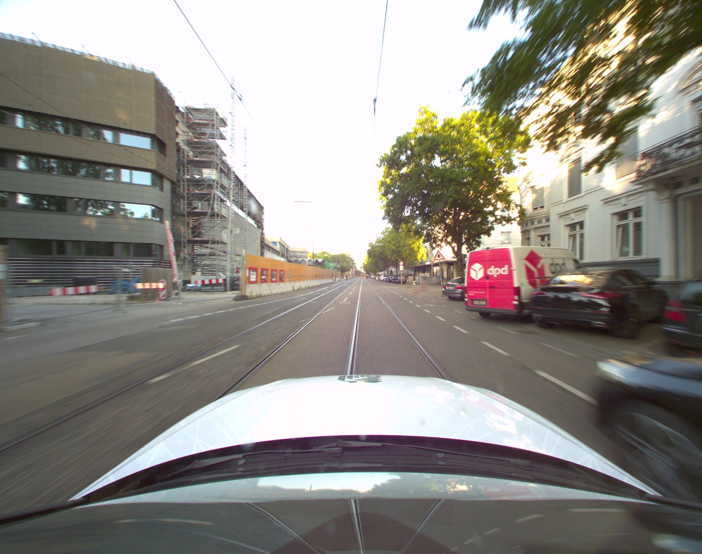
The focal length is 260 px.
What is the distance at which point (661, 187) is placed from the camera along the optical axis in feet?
32.5

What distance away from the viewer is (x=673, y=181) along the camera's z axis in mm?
9747

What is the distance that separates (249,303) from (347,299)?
17.8 ft

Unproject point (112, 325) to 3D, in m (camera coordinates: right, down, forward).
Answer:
(-7.83, 1.60, 8.44)

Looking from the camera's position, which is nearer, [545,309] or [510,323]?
[545,309]

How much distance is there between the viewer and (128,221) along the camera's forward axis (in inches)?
897

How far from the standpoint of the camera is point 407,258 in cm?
3884

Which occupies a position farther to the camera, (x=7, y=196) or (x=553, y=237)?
(x=7, y=196)

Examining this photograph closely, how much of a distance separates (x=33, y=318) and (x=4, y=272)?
333 centimetres

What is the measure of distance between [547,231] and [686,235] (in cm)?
810

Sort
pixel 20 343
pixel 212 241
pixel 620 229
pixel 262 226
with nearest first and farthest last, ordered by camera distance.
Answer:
1. pixel 20 343
2. pixel 620 229
3. pixel 212 241
4. pixel 262 226

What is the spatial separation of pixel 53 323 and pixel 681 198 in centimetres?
2269

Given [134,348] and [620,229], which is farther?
[620,229]

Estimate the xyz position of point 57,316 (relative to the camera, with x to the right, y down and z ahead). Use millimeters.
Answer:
(-11954, 1622, 10523)

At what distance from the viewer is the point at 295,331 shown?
6947 mm

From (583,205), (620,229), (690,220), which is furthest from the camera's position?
(583,205)

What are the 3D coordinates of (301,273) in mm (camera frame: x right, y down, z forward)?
(-6651, -190, 32000)

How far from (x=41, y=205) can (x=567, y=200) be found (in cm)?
4925

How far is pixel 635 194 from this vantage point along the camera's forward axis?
37.1 feet

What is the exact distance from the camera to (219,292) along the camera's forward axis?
22.5 meters

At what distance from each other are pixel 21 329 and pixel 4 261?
209 cm

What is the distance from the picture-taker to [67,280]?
21232 millimetres

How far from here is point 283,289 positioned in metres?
24.6
